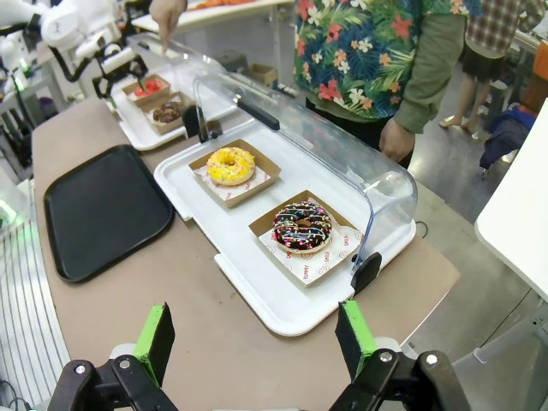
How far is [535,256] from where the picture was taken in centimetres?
42.6

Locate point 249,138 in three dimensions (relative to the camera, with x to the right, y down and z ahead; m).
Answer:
(-0.055, -0.161, 0.668)

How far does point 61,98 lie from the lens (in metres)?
2.207

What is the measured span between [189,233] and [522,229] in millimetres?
630

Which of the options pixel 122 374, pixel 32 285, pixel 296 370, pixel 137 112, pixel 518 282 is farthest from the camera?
pixel 518 282

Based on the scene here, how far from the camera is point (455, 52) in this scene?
49.2 centimetres

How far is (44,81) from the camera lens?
74.78 inches

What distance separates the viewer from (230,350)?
39.3 cm

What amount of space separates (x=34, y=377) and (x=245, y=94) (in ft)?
2.474

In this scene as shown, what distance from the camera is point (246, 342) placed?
1.310 feet

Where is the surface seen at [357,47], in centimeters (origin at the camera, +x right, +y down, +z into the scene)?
(17.7, -35.1, 58.5)

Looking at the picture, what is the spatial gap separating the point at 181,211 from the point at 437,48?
584mm

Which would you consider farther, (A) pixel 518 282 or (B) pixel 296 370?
(A) pixel 518 282

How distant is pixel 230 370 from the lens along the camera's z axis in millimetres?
375

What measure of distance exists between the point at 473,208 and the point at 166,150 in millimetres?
1592

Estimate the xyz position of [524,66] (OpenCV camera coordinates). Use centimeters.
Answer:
(163.7, -95.2, 138.6)

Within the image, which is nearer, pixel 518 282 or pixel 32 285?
pixel 32 285

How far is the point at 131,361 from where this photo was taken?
0.083 m

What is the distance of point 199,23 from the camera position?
1.517 metres

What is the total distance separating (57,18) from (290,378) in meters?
0.827

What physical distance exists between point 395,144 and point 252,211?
1.163ft

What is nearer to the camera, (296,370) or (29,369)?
(296,370)

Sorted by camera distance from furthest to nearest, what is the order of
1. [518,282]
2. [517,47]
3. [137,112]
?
[517,47], [518,282], [137,112]
